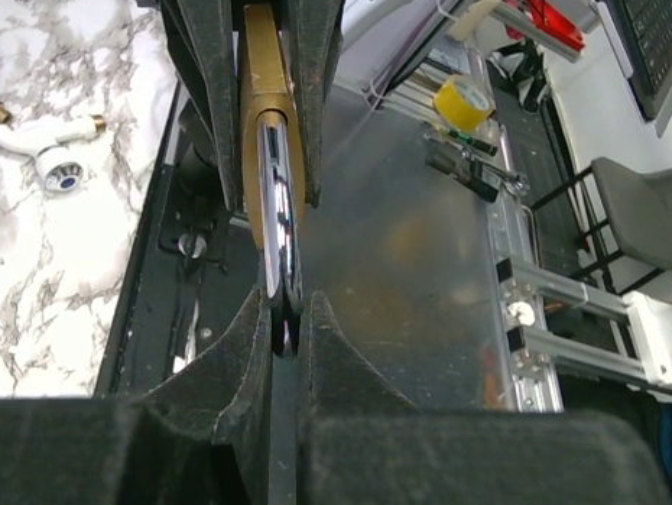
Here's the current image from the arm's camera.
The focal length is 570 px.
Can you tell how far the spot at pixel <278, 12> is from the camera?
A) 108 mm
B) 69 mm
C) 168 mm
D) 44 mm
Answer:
C
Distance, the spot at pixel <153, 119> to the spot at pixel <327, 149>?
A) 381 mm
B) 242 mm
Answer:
B
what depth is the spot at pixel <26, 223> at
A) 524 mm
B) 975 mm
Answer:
A
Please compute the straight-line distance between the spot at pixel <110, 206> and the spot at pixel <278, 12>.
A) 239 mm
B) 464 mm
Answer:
B
